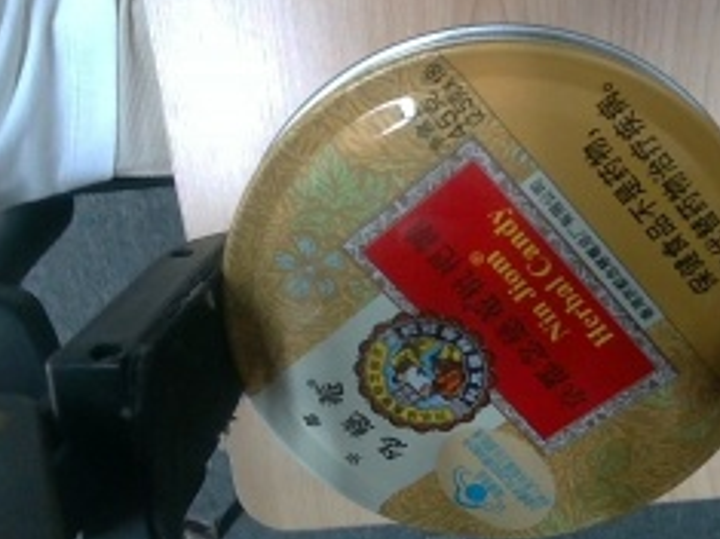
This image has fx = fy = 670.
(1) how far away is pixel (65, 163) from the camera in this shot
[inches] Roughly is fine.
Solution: 13
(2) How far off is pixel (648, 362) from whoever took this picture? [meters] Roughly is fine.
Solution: 0.08
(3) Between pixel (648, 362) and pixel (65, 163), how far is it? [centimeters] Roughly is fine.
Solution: 32
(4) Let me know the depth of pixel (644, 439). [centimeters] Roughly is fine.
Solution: 8
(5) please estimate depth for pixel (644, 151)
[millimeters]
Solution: 71
